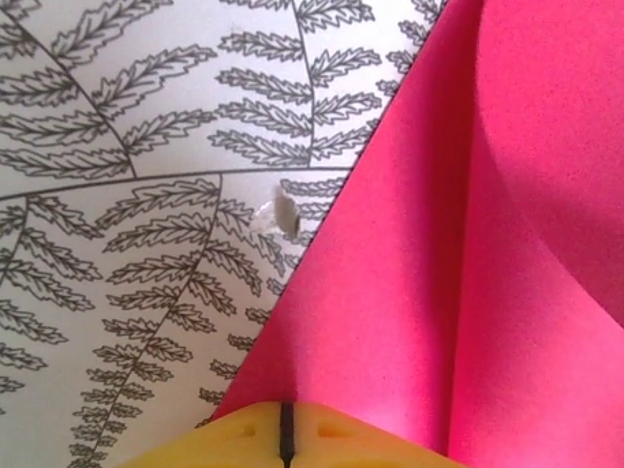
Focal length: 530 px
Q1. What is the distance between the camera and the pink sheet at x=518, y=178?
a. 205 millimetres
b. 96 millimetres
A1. b.

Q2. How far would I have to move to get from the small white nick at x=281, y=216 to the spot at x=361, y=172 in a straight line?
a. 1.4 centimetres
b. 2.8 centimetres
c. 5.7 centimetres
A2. a.

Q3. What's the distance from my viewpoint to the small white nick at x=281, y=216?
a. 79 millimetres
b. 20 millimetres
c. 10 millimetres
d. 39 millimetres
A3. a.

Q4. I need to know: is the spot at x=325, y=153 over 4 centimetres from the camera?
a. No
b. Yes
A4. b.

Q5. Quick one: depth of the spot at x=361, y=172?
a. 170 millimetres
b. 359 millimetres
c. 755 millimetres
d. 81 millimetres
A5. d.

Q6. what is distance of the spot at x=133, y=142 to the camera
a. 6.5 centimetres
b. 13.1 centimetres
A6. a.

